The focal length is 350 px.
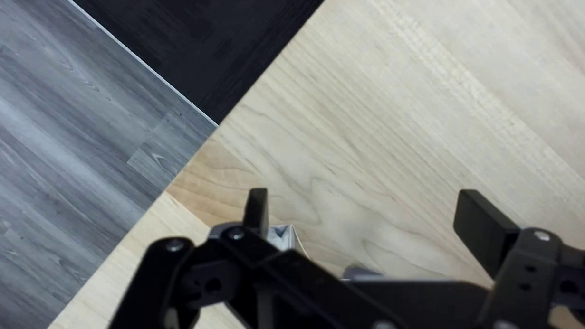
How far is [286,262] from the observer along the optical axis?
3.64 inches

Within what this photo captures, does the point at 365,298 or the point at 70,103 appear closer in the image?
the point at 365,298

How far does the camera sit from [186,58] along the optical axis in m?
1.048

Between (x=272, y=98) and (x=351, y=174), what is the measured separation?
0.064 meters

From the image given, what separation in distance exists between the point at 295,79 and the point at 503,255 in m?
0.134

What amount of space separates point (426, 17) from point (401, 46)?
0.021 metres

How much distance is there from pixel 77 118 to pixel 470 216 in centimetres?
118.8

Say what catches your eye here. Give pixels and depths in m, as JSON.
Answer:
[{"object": "tea bag", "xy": [282, 236], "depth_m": 0.197}]

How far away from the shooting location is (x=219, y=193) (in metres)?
0.207

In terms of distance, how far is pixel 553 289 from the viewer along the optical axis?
85 millimetres

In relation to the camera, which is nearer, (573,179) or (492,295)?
(492,295)

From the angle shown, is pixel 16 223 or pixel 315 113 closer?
pixel 315 113

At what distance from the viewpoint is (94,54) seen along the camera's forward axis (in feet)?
3.434

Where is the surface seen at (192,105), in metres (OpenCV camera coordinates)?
(-0.305, -0.181, 1.066)

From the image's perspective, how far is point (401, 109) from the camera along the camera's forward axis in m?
0.202

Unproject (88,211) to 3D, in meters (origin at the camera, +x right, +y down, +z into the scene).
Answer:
(-0.640, 0.148, 1.107)

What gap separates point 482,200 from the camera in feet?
0.468

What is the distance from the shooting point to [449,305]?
8.6 centimetres
